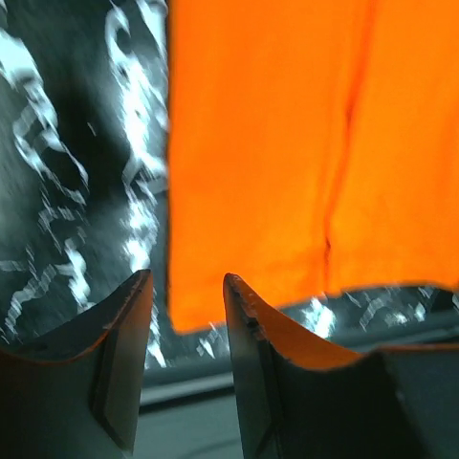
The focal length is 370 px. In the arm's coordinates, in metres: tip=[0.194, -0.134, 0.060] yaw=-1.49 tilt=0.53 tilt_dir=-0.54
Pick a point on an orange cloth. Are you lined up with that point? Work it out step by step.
Orange cloth: at (332, 155)
Going straight down, the gripper lands at: (154, 226)
Gap right in the picture: about 0.100 m
Gap up in the picture: about 0.033 m
Picture right, in the arm's axes = (cos(yaw), sin(yaw)) = (cos(-1.49), sin(-1.49)) = (0.081, -0.997)
Picture up, in the arm's axes = (-sin(yaw), cos(yaw)) = (0.997, 0.081)
Move = gap right * picture right + gap up * picture up = 0.100 * (0.081, -0.997) + 0.033 * (0.997, 0.081) = (0.041, -0.097) m
Target = tip + move = (0.194, -0.134) + (0.041, -0.097) = (0.235, -0.231) m
Length of the move = sqrt(0.041^2 + (-0.097)^2) = 0.105 m
Lined up (within 0.02 m)? 0.105 >= 0.02, so no
